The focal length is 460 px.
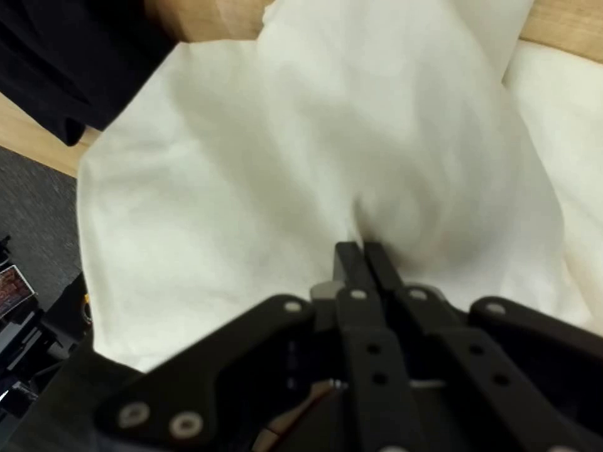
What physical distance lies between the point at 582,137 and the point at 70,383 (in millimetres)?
2236

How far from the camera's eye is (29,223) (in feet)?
12.322

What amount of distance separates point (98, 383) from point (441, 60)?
220.1cm

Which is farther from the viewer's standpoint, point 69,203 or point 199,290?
point 69,203

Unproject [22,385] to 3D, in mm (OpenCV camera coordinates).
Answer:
(-3581, 2058, 5760)

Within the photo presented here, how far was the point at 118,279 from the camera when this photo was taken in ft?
0.621

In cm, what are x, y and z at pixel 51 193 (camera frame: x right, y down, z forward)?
(-171.7, -22.7, 309.0)

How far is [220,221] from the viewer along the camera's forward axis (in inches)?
7.30

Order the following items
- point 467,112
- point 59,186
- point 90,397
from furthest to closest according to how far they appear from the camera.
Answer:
point 59,186
point 90,397
point 467,112

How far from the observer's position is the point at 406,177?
0.567ft

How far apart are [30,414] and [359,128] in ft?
7.295

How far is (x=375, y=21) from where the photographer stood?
17.9 centimetres

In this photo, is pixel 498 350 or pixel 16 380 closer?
pixel 498 350

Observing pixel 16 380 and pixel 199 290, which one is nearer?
pixel 199 290

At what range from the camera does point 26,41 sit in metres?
0.257

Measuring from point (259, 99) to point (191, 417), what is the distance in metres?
0.147

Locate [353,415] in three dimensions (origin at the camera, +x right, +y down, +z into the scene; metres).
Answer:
(0.008, 0.031, 0.076)

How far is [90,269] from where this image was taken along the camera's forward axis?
0.625 feet

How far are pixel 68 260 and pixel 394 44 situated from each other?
442.2cm

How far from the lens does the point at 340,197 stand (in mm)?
174

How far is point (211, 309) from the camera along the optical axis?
0.181m

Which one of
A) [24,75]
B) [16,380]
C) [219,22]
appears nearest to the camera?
[219,22]

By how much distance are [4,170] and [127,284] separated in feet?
11.906
